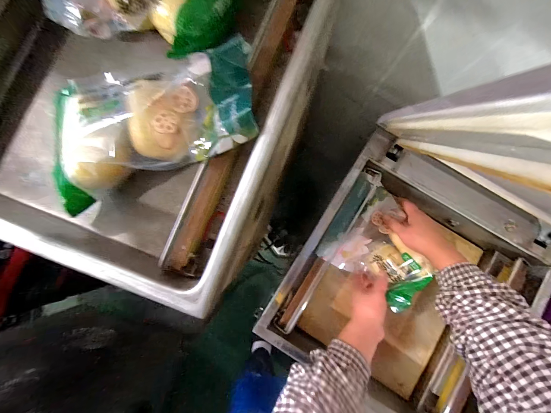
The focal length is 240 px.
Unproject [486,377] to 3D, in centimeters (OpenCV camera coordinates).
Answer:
(24.7, 20.1, 28.2)

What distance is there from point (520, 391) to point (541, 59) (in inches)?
18.26

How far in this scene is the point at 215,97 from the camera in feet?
0.847

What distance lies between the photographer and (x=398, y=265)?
471mm

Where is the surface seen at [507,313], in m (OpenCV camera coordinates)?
(0.282, 0.130, 0.292)

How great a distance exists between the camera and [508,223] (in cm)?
47.0

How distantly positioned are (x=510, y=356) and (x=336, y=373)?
194 millimetres

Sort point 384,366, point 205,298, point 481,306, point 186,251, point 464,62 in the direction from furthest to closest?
point 384,366
point 464,62
point 481,306
point 186,251
point 205,298

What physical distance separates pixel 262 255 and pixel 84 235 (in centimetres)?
82.0

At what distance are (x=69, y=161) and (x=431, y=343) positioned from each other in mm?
711

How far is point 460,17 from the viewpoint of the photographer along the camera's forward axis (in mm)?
382

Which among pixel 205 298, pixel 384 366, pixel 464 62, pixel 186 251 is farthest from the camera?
pixel 384 366

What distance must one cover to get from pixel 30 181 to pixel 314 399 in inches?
18.18

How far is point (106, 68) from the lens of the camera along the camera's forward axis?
334mm

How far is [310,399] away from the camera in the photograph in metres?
0.292

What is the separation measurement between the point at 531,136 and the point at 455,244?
0.824ft

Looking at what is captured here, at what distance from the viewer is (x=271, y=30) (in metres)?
0.297

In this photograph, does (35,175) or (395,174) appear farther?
(395,174)

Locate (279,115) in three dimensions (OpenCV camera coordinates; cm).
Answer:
(0.5, -10.2, 27.0)

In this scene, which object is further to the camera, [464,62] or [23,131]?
[464,62]

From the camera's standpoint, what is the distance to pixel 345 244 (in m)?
0.471

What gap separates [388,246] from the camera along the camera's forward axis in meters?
0.480

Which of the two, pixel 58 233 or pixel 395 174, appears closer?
pixel 58 233
